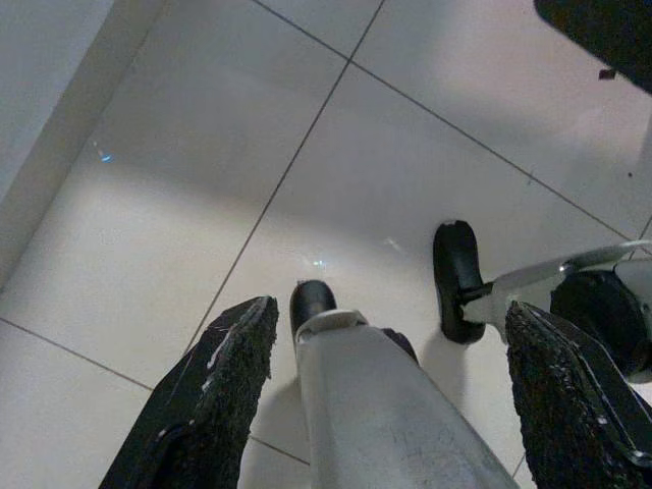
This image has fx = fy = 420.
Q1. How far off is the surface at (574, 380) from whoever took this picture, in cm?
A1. It's 7.9 cm away.

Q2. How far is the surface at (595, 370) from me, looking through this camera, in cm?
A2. 7.9 cm from the camera.

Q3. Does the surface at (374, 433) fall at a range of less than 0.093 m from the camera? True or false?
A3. False.

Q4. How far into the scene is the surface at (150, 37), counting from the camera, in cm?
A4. The surface at (150, 37) sits about 61.6 cm away.

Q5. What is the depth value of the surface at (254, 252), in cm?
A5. Somewhere near 63.6 cm.

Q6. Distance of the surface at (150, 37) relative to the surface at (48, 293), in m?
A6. 0.410 m

